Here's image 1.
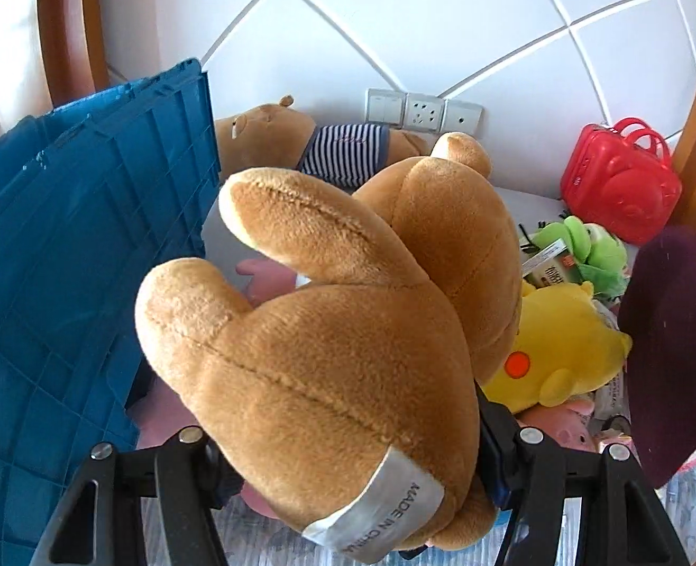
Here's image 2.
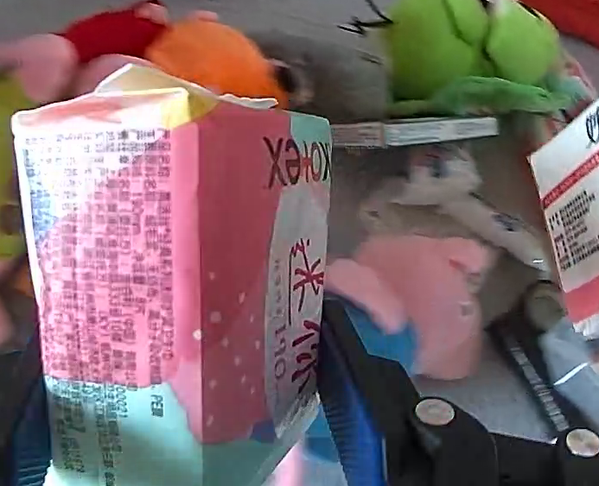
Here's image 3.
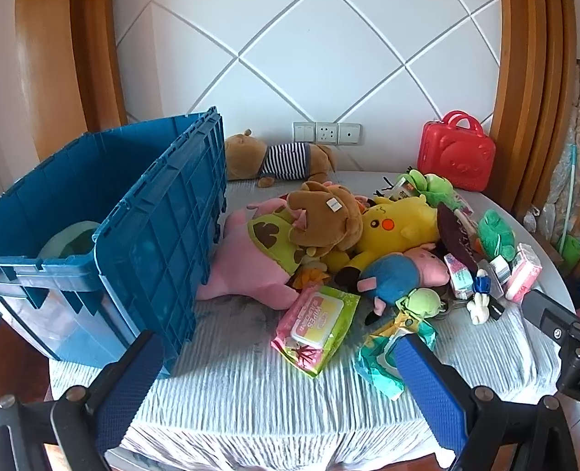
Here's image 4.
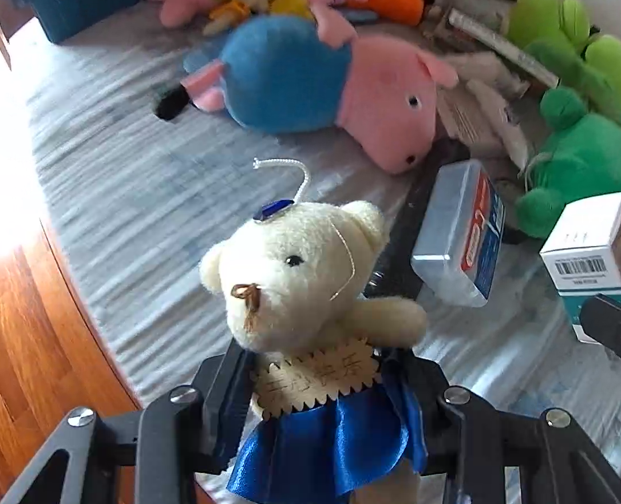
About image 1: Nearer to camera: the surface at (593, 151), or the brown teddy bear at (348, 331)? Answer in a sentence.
I'd say the brown teddy bear at (348, 331).
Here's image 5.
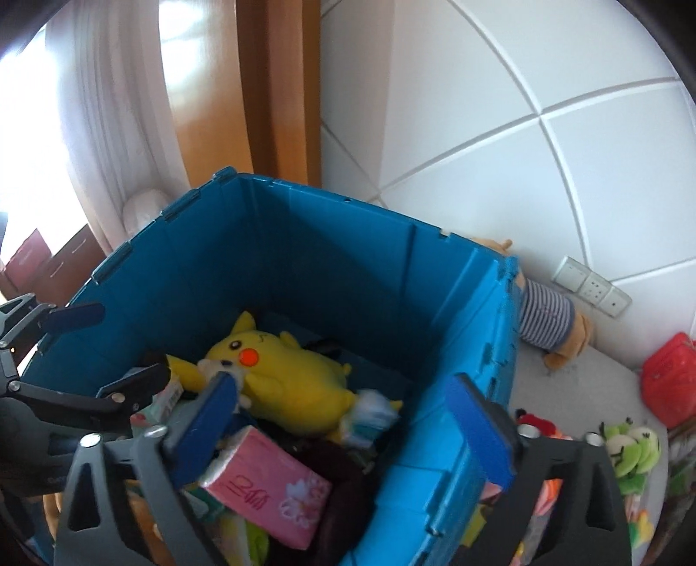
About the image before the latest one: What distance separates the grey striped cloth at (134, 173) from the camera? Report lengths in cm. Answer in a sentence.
I'd say 26.9 cm.
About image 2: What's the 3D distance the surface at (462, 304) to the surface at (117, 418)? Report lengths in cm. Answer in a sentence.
I'd say 29.7 cm.
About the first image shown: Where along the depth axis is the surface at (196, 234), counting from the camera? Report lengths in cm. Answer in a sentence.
It's about 36.0 cm away.
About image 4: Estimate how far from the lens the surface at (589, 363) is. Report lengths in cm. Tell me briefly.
About 20.4 cm from the camera.
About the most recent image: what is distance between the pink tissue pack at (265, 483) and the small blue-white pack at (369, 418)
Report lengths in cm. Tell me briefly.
About 12.5 cm, straight-line.
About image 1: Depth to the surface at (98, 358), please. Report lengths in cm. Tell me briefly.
Approximately 19.1 cm.
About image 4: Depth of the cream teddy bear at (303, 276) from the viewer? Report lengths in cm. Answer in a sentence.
The camera is 9.0 cm from the cream teddy bear at (303, 276).
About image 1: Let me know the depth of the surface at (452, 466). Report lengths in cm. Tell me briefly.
Around 6.3 cm.
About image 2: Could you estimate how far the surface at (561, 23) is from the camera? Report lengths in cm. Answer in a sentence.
The camera is 69.4 cm from the surface at (561, 23).
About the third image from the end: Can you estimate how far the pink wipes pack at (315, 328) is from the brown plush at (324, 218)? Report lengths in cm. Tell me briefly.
Estimated: 18.0 cm.
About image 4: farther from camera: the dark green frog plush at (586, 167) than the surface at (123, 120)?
no
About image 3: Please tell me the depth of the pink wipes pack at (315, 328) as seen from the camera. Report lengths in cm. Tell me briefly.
Maybe 44.4 cm.
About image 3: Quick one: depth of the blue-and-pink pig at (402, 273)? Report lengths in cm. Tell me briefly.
48.9 cm, roughly.
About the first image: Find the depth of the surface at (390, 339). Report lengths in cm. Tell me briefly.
About 7.1 cm.
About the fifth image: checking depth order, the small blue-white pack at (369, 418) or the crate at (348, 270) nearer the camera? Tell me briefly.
Going with the small blue-white pack.
